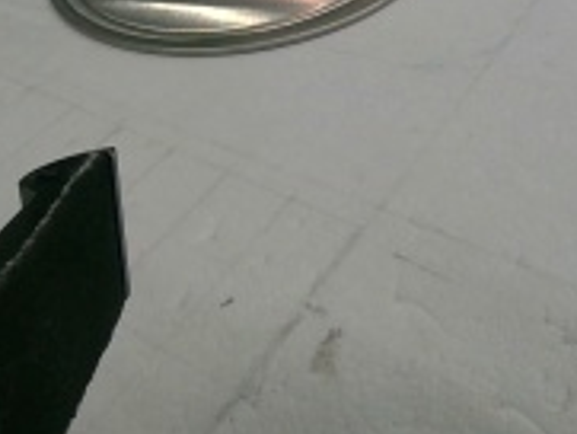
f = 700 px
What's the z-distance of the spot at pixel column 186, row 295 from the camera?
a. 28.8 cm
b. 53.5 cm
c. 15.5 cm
c
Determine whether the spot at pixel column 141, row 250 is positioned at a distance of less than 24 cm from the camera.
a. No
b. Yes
b
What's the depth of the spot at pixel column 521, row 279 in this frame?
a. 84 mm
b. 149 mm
b
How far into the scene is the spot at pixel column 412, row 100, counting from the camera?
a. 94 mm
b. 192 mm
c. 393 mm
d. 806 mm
b
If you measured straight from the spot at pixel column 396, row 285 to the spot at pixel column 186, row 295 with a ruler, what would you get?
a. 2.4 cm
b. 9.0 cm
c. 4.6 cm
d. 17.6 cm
c
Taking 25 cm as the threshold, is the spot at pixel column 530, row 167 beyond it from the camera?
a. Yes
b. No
b
